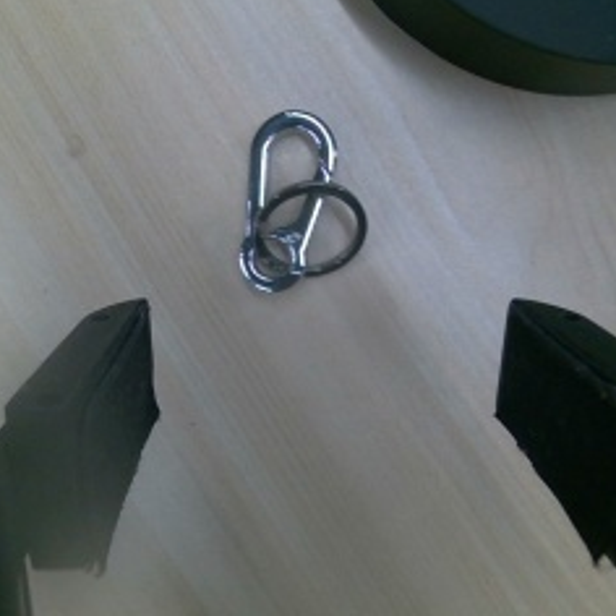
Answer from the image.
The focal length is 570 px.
2 cm: is the silver carabiner clip at pixel (275, 280) wider than that?
Answer: Yes
Along its longest axis, how long is the silver carabiner clip at pixel (275, 280)?
Answer: About 4.4 cm
What distance is the silver carabiner clip at pixel (275, 280) from the camera at?
Answer: About 15.7 cm
